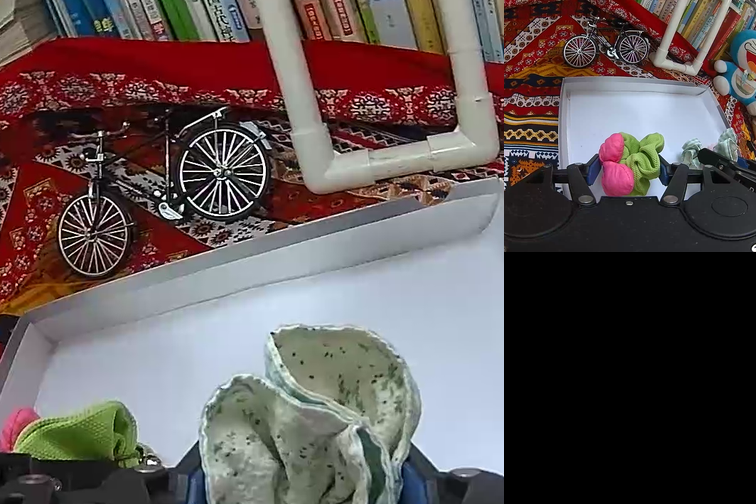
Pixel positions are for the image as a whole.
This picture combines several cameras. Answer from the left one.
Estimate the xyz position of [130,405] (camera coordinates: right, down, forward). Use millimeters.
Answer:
(-66, 81, 270)

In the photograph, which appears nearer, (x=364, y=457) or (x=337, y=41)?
(x=364, y=457)

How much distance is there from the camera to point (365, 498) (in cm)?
10.4

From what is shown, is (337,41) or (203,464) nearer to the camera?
(203,464)

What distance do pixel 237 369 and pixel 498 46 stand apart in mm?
300

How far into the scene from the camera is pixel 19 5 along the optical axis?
0.321 metres

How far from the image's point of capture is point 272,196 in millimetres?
371

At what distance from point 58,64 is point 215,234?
0.170 metres

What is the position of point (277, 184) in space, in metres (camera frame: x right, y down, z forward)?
(0.017, -0.047, 0.368)

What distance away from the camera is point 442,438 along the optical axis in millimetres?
191

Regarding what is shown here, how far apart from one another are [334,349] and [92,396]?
20.1 centimetres

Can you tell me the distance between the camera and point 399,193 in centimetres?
33.2

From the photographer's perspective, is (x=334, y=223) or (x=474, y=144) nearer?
(x=334, y=223)

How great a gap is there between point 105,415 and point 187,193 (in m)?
0.208

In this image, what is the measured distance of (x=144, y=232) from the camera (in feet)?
1.289

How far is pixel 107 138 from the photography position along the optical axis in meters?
0.393

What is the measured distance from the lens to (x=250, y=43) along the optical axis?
0.345 meters
